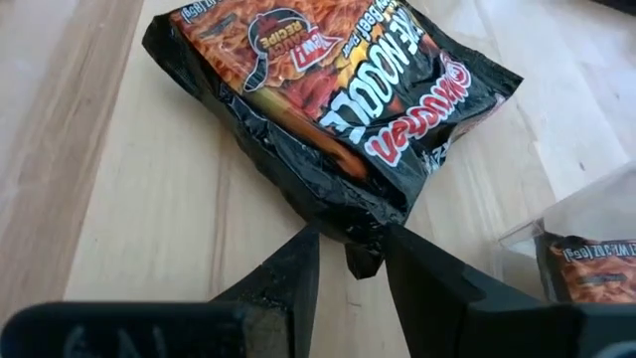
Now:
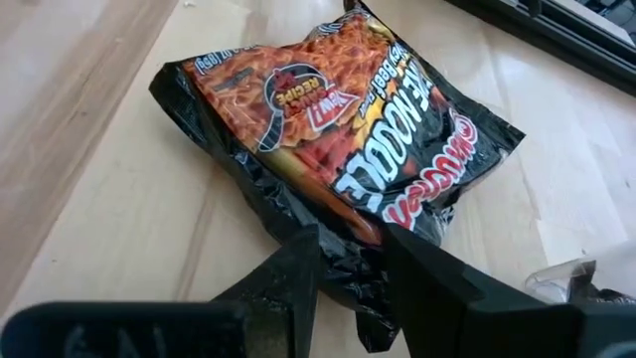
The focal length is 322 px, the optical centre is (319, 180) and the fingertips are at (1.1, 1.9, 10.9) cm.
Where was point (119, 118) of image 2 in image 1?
[122, 101]
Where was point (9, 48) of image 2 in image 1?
[6, 51]
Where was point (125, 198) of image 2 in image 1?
[146, 175]
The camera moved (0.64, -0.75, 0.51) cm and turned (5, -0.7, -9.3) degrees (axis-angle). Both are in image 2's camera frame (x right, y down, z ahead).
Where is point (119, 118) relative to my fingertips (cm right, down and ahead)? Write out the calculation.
In image 1: (122, 101)
Lens distortion: small
Without the rotation = (122, 101) rotated by (-5, 0.7, 9.3) degrees = (144, 101)
Shift in x = 144 - 119 = 25 px
Pixels from centre = 144 - 319 = -175 px
Depth = (focal length * move right - pixels from centre * move ahead) / shift = (322 * 0.64 - (-175) * 0.51) / 25 = (206.08 - (-89.25)) / 25 = 295.33 / 25 = 11.8 cm
Right of the camera = (x - centre x) * depth / focal length = (119 - 319) * 11.8 / 322 = -7.3 cm
Down from the camera = (y - centre y) * depth / focal length = (118 - 180) * 11.8 / 322 = -2.3 cm
Offset = (right, down, depth) - fingertips = (-7.3, -2.3, 11.8) - (1.1, 1.9, 10.9) = (-8.4, -4.2, 0.9) cm
Between the fingers? no
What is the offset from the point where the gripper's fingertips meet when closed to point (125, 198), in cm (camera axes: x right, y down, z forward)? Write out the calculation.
In image 1: (146, 175)
Lens distortion: small
Without the rotation = (146, 175) rotated by (-5, 0.7, 9.3) degrees = (152, 176)
Shift in x = 152 - 125 = 27 px
Pixels from centre = 152 - 319 = -167 px
Depth = (focal length * move right - pixels from centre * move ahead) / shift = (322 * 0.64 - (-167) * 0.51) / 27 = (206.08 - (-85.17)) / 27 = 291.25 / 27 = 10.8 cm
Right of the camera = (x - centre x) * depth / focal length = (125 - 319) * 10.8 / 322 = -6.5 cm
Down from the camera = (y - centre y) * depth / focal length = (198 - 180) * 10.8 / 322 = 0.6 cm
Offset = (right, down, depth) - fingertips = (-6.5, 0.6, 10.8) - (1.1, 1.9, 10.9) = (-7.6, -1.3, -0.1) cm
Between the fingers? no
